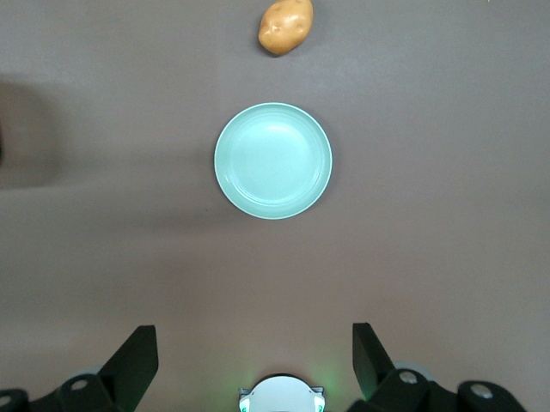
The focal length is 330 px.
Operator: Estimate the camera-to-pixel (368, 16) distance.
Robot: Looks like 512 mm.
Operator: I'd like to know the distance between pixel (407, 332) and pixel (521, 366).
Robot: ~280 mm
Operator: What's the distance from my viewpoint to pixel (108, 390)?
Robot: Its depth is about 100 mm.
